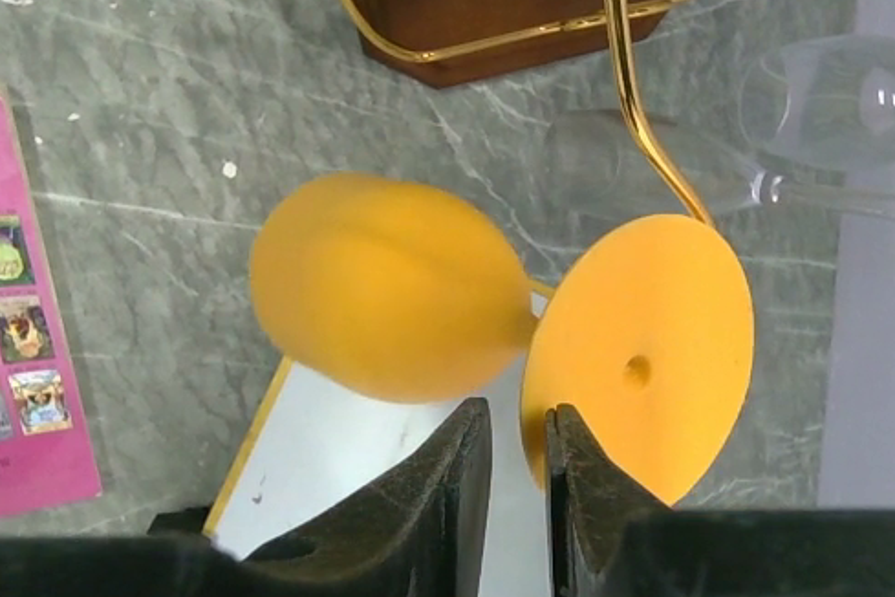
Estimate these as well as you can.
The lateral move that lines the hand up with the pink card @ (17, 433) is 0.248 m to the left.
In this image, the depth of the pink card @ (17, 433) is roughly 0.338 m.
